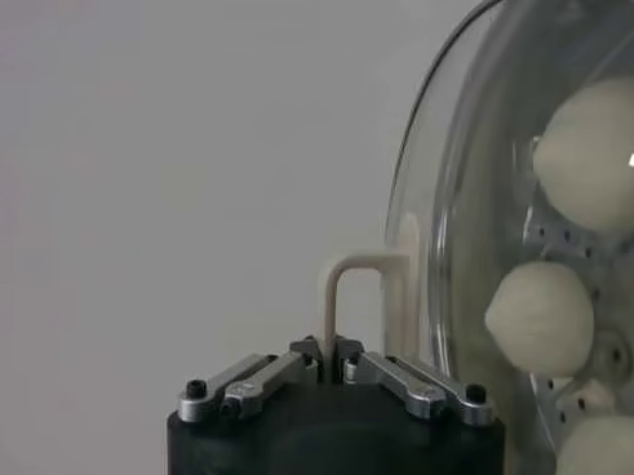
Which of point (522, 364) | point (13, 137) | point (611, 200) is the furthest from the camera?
point (13, 137)

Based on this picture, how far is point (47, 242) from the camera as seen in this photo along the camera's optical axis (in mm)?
505

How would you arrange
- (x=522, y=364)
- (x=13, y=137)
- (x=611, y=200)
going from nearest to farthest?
(x=611, y=200) → (x=522, y=364) → (x=13, y=137)

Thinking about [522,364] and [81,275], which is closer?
[522,364]

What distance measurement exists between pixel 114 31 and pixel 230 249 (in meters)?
0.299

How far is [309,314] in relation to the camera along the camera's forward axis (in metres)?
0.530

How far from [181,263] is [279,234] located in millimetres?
126

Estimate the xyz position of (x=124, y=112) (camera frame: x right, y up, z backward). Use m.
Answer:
(-0.234, 0.151, -0.509)

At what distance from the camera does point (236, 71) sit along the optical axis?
1.682 ft

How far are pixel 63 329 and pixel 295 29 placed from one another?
463 mm

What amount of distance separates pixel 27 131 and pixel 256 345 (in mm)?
379

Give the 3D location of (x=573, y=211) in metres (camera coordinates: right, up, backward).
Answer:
(0.143, 0.015, -0.239)

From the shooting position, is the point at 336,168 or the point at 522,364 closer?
the point at 522,364

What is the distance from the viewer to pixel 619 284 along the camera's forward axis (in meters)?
0.237

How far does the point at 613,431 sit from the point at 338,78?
435 millimetres

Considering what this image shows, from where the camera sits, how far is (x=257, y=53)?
20.18 inches

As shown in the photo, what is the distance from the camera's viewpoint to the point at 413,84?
51.2 cm

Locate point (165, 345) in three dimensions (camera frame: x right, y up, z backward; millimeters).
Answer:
(-188, -134, -522)

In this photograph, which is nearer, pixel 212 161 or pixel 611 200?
pixel 611 200

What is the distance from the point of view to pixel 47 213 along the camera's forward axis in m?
0.504

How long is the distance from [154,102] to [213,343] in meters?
0.305

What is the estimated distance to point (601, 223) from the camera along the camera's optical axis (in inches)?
8.50

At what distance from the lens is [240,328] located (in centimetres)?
52.8
